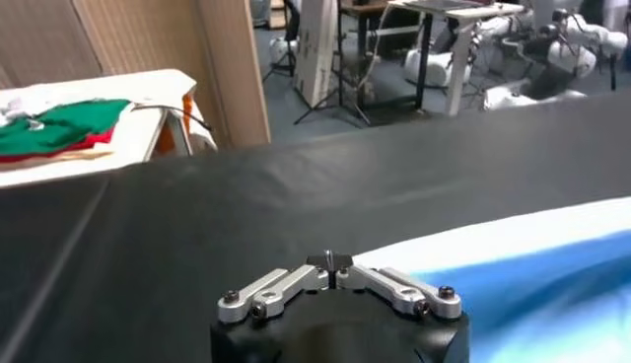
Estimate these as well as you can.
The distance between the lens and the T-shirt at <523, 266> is 13 in.
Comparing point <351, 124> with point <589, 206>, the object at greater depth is point <351, 124>.
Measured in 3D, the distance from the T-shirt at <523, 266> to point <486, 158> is 8 in.
